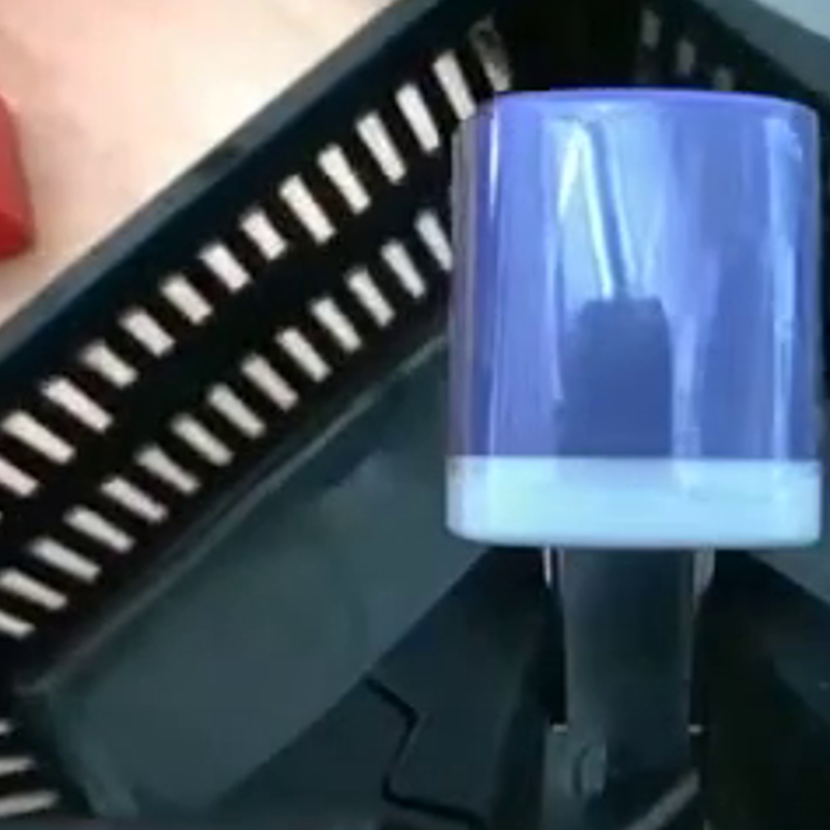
Query: If the image were cropped to keep only x >= width / 2, would the small purple-and-white charger block located at (639, 194) be cut out?
Result: no
Query: If someone blew on the small purple-and-white charger block located at (639, 194) from the side facing the middle of the photo, which way would it drift in the image, right or left?
Result: right
Query: If I poke the black basket located at (99, 572) on its right side, will it slide toward the centre of the photo?
Result: no
